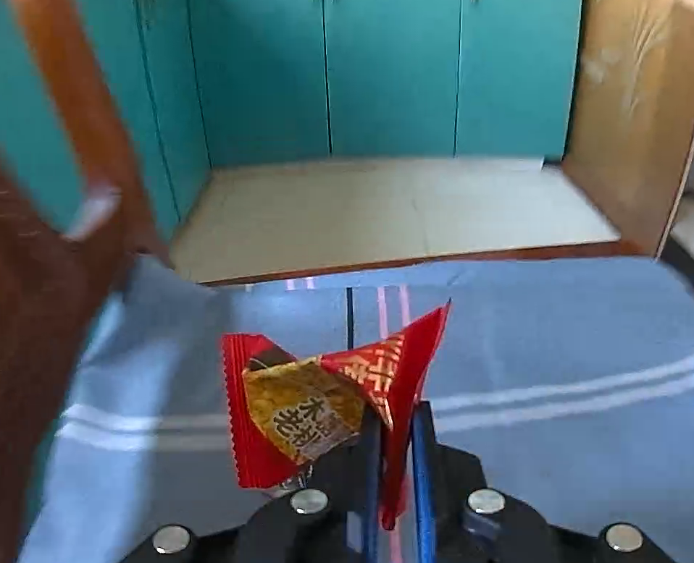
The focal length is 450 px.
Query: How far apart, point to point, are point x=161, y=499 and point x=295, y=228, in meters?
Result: 1.1 m
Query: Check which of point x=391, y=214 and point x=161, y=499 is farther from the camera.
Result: Point x=391, y=214
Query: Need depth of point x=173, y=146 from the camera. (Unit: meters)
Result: 1.1 m
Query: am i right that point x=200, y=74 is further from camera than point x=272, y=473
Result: Yes
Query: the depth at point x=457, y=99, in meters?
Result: 1.3 m
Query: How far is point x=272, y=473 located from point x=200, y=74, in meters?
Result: 1.4 m
